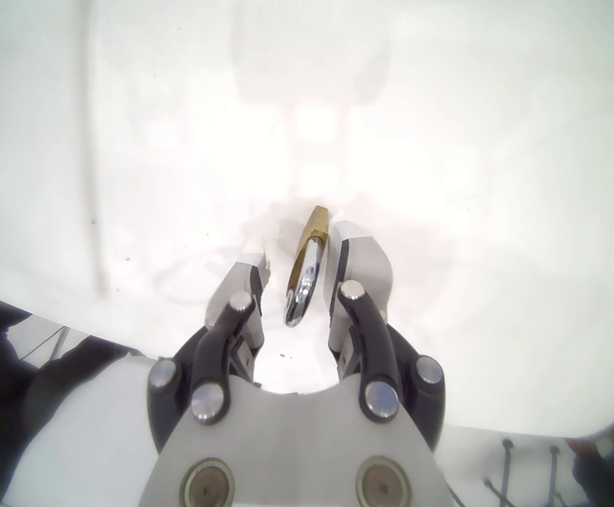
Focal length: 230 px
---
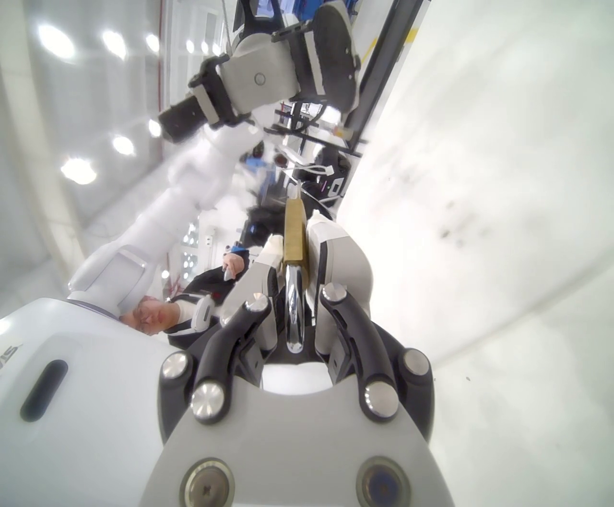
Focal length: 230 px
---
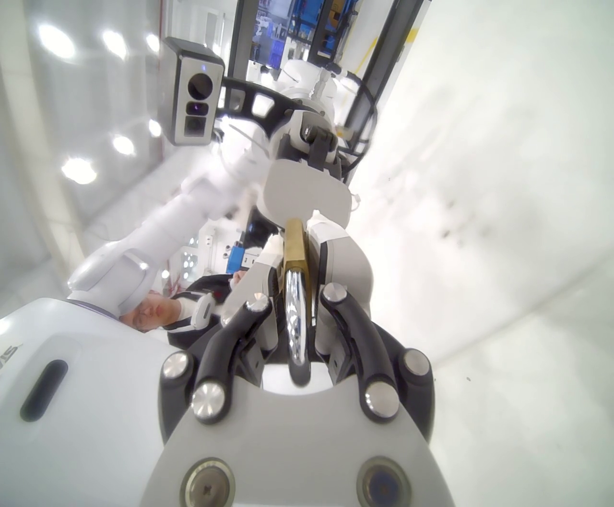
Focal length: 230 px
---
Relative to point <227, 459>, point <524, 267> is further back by 4.7 in.
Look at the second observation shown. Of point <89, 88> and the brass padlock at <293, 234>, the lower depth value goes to the brass padlock at <293, 234>.
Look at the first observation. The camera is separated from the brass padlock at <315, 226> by 4.4 in.
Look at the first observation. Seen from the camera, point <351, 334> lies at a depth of 3.0 in.
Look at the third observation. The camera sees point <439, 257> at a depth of 10.0 in.
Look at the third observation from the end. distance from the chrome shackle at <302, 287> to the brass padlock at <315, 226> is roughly 1.3 in
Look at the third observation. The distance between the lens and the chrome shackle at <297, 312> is 3.5 in.
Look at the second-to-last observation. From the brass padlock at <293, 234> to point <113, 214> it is 218.7 in.
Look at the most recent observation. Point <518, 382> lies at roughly 6.1 in from the camera.
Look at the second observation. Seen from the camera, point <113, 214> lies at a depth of 168.5 in.
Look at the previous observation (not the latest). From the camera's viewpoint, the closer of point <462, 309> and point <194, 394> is point <194, 394>.
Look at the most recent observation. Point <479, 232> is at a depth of 8.4 in.
